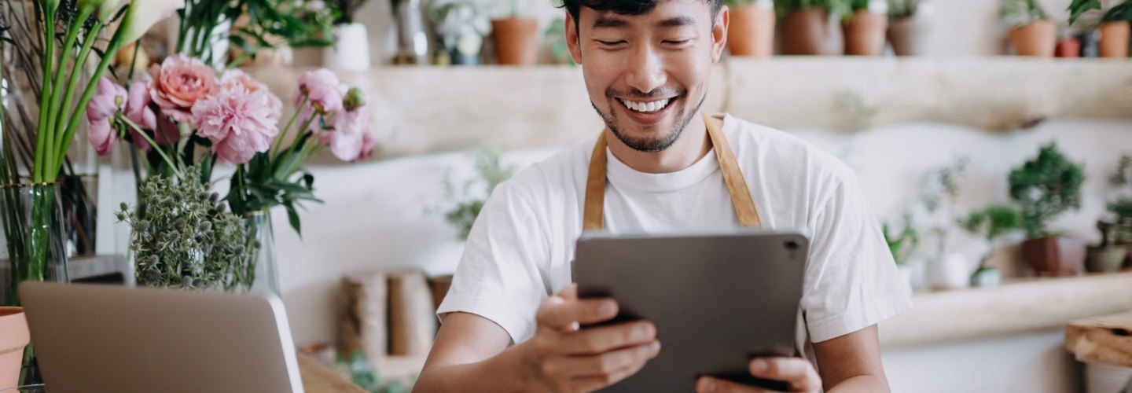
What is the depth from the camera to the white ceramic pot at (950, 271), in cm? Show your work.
Opposite edges: (925, 271), (970, 271)
Actual span parallel to the image plane ~ 16.2 cm
Span in pixels = 970 - 925 = 45 px
Focal length ~ 840 px
Depth = focal length * actual span / span in pixels = 840 * 16.2 / 45 = 302.4 cm
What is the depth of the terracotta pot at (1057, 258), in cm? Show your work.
Opposite edges: (1022, 254), (1085, 254)
Actual span parallel to the image plane ~ 24.5 cm
Span in pixels = 1085 - 1022 = 63 px
Depth = focal length * actual span / span in pixels = 840 * 24.5 / 63 = 326.7 cm
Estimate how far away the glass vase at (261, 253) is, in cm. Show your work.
Opposite edges: (261, 210), (262, 292)
Actual span parallel to the image plane ~ 13.8 cm
Span in pixels = sqrt((262 - 261)**2 + (292 - 210)**2) = 82 px
Depth = focal length * actual span / span in pixels = 840 * 13.8 / 82 = 141.4 cm
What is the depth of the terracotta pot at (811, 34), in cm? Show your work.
Opposite edges: (779, 32), (842, 32)
Actual span parallel to the image plane ~ 22.6 cm
Span in pixels = 842 - 779 = 63 px
Depth = focal length * actual span / span in pixels = 840 * 22.6 / 63 = 301.3 cm
